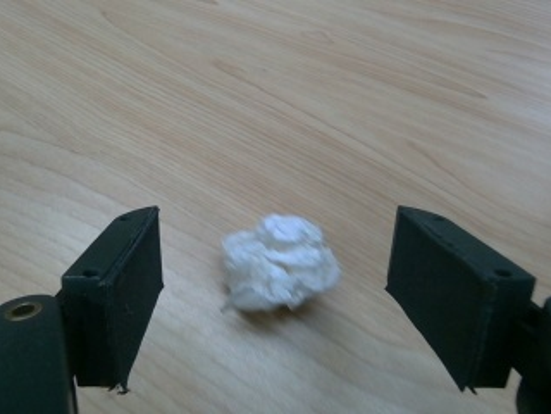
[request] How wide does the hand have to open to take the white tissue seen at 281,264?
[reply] 3.7 cm
